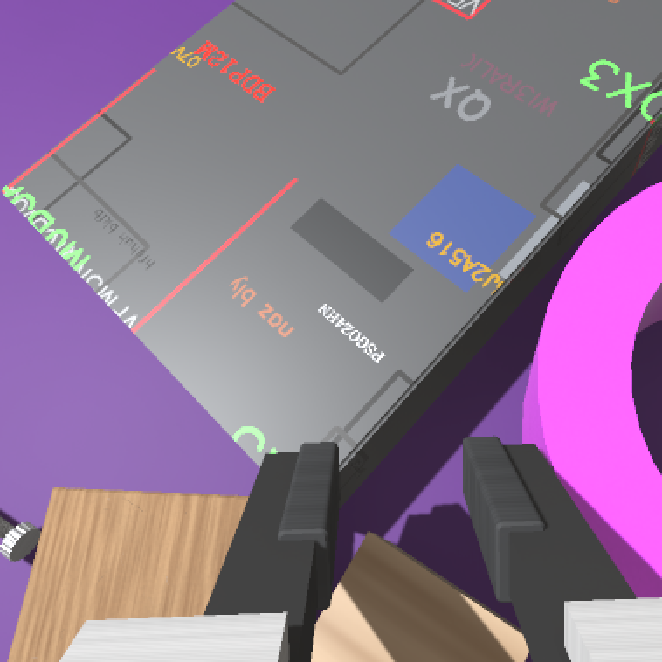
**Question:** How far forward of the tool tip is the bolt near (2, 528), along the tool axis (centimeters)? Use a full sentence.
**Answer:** Along the tool axis, the bolt near (2, 528) sits beyond the tool tip by 3.9 centimeters.

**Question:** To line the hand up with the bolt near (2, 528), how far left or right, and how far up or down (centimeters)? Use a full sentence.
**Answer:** The end effector points straight at the bolt near (2, 528) after shifting 10.7 centimeters left and 3.3 centimeters down.

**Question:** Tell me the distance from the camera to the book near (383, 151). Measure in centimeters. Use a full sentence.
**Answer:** The z-distance from the camera to the book near (383, 151) is 18.9 centimeters.

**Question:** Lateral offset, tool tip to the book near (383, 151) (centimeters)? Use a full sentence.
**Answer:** For the fingers to line up with the book near (383, 151), the hand should shift 0.2 centimeters left.

